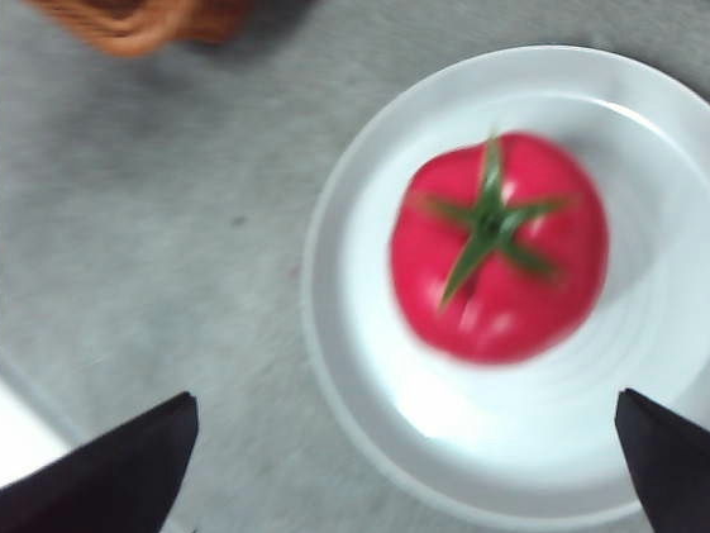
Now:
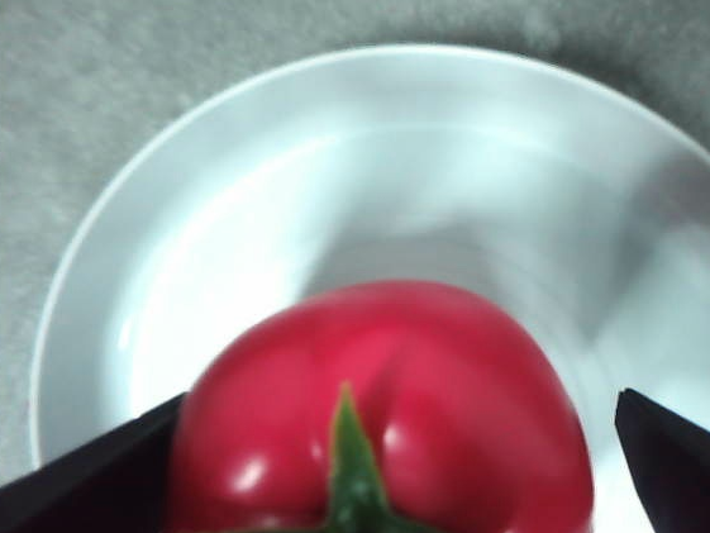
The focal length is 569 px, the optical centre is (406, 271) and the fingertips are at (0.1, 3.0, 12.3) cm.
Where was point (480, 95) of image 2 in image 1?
[563, 72]
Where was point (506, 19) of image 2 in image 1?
[581, 39]
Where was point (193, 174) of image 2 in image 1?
[405, 126]
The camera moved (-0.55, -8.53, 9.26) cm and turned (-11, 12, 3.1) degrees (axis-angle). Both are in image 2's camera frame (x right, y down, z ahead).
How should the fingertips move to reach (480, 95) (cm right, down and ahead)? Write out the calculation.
Match in image 1: (563, 72)
Lens distortion: small
With the camera's turn undone = (563, 72) rotated by (11, -12, -3.1) degrees = (434, -57)
Disparity in y = -57 - 95 = -152 px
Pixels from centre = -57 - 271 = -328 px
Depth = (focal length · move down - pixels from centre · move ahead) / disparity = (569 · (-8.53) - (-328) · 9.26) / (-152) = (-4853.57 - (-3037.28)) / (-152) = -1816.29 / (-152) = 11.9 cm
Right of the camera = (x - centre x) · depth / focal length = (480 - 406) · 11.9 / 569 = 1.5 cm
Down from the camera = (y - centre y) · depth / focal length = (95 - 271) · 11.9 / 569 = -3.7 cm
From the fingertips = (right, down, depth) - fingertips = (1.5, -3.7, 11.9) - (0.1, 3.0, 12.3) = (1.4, -6.7, -0.4) cm
Between the fingers? no
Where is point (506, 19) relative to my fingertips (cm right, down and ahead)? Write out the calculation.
Match in image 1: (581, 39)
Lens distortion: small
With the camera's turn undone = (581, 39) rotated by (11, -12, -3.1) degrees = (451, -95)
Disparity in y = -95 - 19 = -114 px
Pixels from centre = -95 - 271 = -366 px
Depth = (focal length · move down - pixels from centre · move ahead) / disparity = (569 · (-8.53) - (-366) · 9.26) / (-114) = (-4853.57 - (-3389.16)) / (-114) = -1464.41 / (-114) = 12.8 cm
Right of the camera = (x - centre x) · depth / focal length = (506 - 406) · 12.8 / 569 = 2.2 cm
Down from the camera = (y - centre y) · depth / focal length = (19 - 271) · 12.8 / 569 = -5.7 cm
From the fingertips = (right, down, depth) - fingertips = (2.2, -5.7, 12.8) - (0.1, 3.0, 12.3) = (2.1, -8.7, 0.5) cm
Between the fingers? no
